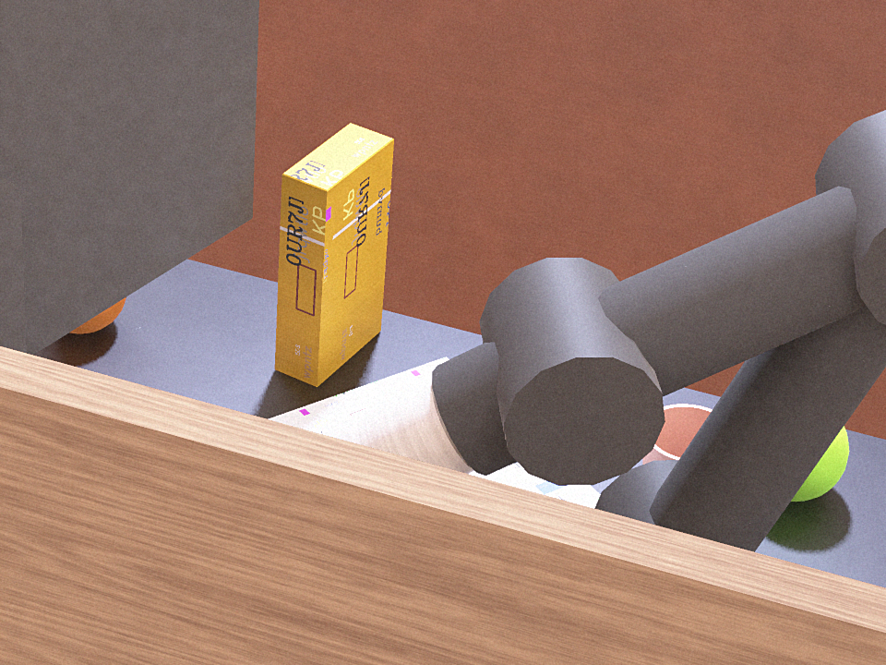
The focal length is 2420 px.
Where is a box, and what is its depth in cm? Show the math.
Pixel: (332, 253)
Opposite edges: (322, 382), (339, 131)
Apparent span = sqrt((339 - 322)^2 + (382 - 131)^2) = 252 px
Physical span ≈ 18.8 cm
Depth = focal length * physical span / apparent span = 2420 * 18.8 / 252 = 180.5 cm
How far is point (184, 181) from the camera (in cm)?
165.9
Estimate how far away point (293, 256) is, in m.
1.743
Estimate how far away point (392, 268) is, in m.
2.308
